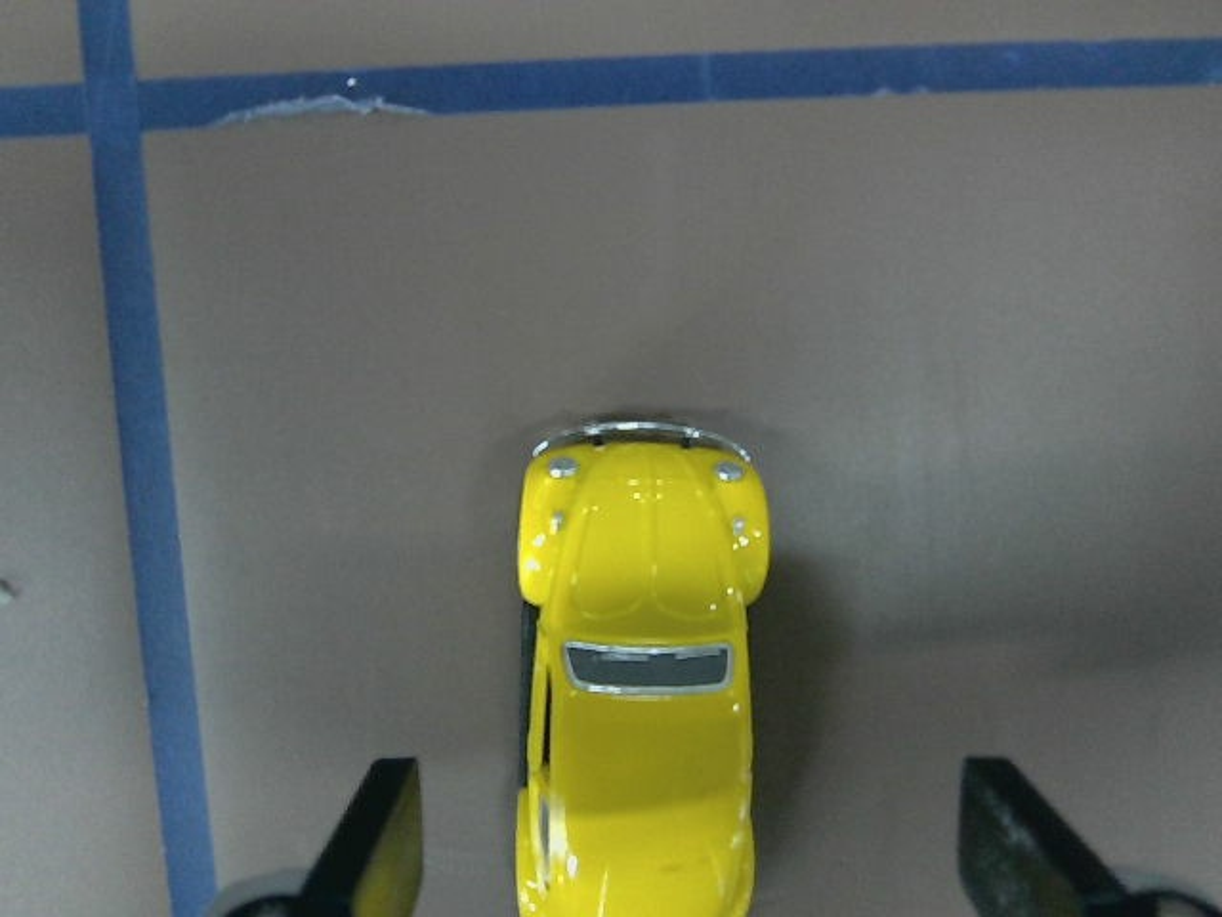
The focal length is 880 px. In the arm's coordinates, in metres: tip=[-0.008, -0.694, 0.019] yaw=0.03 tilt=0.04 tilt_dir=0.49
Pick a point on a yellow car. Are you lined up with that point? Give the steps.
Yellow car: pixel (642, 530)
Going straight down, the gripper lands at: (684, 778)
Error right in the picture ≈ -0.007 m
Error up in the picture ≈ 0.046 m
Picture right, in the arm's axes = (cos(yaw), sin(yaw)) = (cos(0.03), sin(0.03)) = (1.000, 0.030)
Picture up, in the arm's axes = (-sin(yaw), cos(yaw)) = (-0.030, 1.000)
Move = error right * picture right + error up * picture up = -0.007 * (1.000, 0.030) + 0.046 * (-0.030, 1.000) = (-0.008, 0.046) m
New position = tip + move = (-0.008, -0.694) + (-0.008, 0.046) = (-0.016, -0.648) m
Distance to move = sqrt((-0.008)^2 + 0.046^2) = 0.047 m
Lined up (within 0.02 m)? 0.047 >= 0.02, so no
